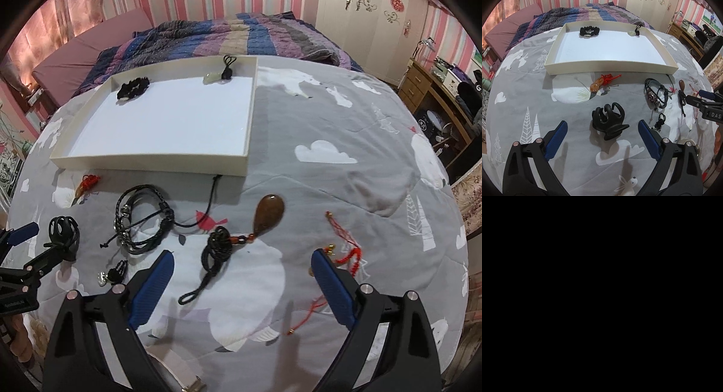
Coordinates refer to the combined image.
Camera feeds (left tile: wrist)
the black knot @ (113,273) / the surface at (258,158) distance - 19.0 centimeters
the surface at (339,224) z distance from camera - 16.4 centimeters
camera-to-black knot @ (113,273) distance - 13.3 centimeters
